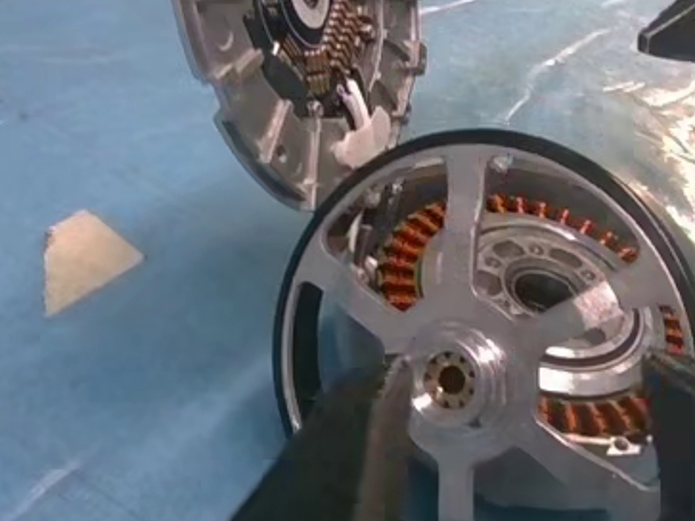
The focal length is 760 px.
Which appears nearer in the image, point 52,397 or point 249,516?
point 249,516

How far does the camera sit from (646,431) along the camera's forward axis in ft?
0.42

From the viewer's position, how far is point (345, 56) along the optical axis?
17.5 centimetres

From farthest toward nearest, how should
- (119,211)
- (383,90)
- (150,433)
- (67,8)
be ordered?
(67,8)
(119,211)
(383,90)
(150,433)

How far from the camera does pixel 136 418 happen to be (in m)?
0.17

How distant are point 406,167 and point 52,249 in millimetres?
95

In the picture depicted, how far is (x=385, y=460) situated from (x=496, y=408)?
54mm

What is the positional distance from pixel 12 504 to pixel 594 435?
0.11m

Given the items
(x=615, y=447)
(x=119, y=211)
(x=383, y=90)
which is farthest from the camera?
(x=119, y=211)

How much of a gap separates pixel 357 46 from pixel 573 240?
73 millimetres

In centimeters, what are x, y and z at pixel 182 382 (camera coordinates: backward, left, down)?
(-17.4, 3.6, 2.8)

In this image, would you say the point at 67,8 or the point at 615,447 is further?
the point at 67,8

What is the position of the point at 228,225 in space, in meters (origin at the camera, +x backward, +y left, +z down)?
(-0.216, 0.032, -0.009)

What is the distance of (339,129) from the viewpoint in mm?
166

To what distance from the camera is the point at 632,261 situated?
135mm

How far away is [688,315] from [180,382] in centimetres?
10.9

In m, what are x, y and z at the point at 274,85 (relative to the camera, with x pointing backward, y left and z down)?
(-0.151, 0.014, -0.034)

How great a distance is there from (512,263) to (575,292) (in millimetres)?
13

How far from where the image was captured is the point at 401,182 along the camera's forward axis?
0.17m

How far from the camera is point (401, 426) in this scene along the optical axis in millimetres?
89

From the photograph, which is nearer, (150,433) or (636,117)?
(150,433)

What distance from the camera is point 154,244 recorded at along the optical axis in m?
0.21

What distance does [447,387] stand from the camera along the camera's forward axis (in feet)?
0.45
